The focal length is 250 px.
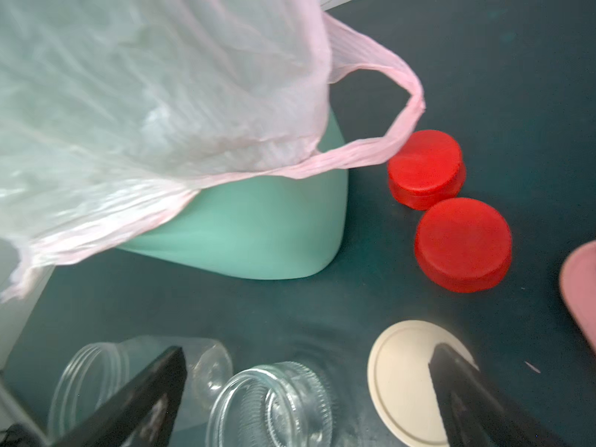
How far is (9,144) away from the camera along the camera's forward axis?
0.079 meters

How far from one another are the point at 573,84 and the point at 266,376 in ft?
1.226

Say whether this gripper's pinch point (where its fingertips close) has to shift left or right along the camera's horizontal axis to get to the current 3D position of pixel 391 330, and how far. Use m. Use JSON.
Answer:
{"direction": "right", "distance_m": 0.075}

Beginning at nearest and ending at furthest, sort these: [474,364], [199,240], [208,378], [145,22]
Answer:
[145,22], [199,240], [474,364], [208,378]

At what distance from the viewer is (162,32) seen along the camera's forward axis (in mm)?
80

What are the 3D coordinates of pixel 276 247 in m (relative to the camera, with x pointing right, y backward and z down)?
(-0.017, -0.208, 0.018)

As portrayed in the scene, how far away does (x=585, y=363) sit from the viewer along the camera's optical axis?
163mm

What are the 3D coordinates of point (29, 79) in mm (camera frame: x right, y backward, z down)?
(-72, -68, -36)

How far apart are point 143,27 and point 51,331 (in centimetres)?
63.6

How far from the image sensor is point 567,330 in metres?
0.172

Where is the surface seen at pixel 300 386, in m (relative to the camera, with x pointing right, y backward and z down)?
(0.003, -0.219, 0.131)

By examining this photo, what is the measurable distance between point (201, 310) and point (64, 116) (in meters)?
0.297

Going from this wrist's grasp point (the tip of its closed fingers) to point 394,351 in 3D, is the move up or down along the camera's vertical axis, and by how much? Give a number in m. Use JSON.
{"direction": "down", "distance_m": 0.048}

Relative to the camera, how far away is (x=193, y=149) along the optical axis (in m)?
0.102

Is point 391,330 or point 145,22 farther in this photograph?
point 391,330

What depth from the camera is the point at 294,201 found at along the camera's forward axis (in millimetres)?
182

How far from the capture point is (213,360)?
0.299 meters

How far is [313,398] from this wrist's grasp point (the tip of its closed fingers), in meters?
0.148

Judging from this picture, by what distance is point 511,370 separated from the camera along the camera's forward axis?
0.586 feet

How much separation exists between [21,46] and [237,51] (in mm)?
65

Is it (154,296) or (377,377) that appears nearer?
(377,377)

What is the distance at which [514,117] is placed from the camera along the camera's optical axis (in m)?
0.238

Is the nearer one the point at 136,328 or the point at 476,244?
the point at 476,244

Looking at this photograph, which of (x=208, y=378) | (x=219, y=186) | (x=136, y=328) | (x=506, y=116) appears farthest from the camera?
(x=136, y=328)

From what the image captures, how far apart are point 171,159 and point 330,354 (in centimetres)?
21.4

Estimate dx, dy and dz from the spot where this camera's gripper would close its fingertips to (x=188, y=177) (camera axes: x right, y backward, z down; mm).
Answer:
(-51, -13, -67)

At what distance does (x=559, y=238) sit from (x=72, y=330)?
0.679 meters
